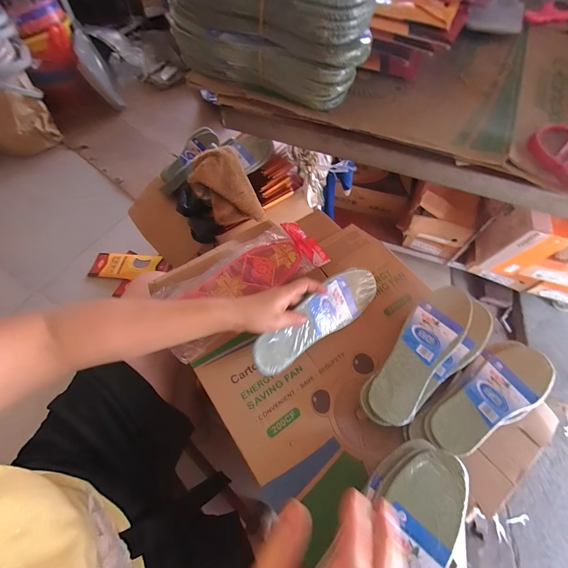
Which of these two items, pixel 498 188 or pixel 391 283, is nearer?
pixel 498 188

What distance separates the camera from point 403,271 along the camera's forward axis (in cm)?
53.8

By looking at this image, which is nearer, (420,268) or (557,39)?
(557,39)

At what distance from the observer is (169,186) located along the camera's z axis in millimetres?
805

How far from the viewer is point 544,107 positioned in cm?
30.0

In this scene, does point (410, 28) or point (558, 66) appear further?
point (558, 66)

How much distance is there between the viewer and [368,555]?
0.630 feet

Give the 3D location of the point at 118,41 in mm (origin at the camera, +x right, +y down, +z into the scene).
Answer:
(-841, -1233, 1441)

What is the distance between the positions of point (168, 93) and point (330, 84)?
5.187ft

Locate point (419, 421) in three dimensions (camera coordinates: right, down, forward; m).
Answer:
(0.184, 0.187, 0.386)

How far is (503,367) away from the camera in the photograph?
0.42 meters

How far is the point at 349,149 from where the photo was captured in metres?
0.32

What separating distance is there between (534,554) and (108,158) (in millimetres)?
2125

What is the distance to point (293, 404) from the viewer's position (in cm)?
41.2

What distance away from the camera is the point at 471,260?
0.94 m

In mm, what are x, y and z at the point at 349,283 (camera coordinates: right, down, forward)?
(110, -1, 474)

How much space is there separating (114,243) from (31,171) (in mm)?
478

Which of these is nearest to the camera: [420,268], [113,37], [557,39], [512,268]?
[557,39]

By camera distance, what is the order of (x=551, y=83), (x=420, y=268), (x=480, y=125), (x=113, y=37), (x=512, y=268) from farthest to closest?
(x=113, y=37), (x=420, y=268), (x=512, y=268), (x=551, y=83), (x=480, y=125)

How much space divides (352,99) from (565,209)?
0.828 ft

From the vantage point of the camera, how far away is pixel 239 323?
361 mm

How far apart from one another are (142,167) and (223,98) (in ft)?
4.26

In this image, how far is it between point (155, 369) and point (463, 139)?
666mm
